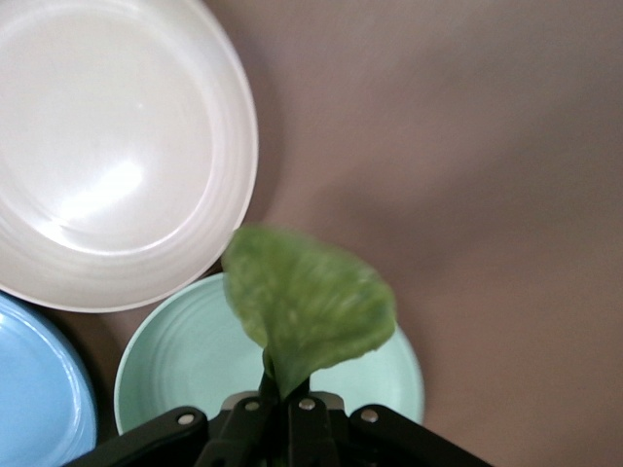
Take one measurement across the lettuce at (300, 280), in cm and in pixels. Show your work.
Physical size ≈ 5.7 cm
Opposite edges: (270, 226), (346, 360)
Size in the image = sqrt((346 - 270)^2 + (360 - 226)^2) = 154 px
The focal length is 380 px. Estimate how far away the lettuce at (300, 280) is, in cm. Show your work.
Depth = focal length * physical size / size in the image = 380 * 5.7 / 154 = 14.1 cm
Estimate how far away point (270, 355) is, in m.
0.13
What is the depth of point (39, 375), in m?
0.24
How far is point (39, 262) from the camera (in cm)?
21.8
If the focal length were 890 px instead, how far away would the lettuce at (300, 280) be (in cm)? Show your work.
Depth = focal length * physical size / size in the image = 890 * 5.7 / 154 = 32.9 cm
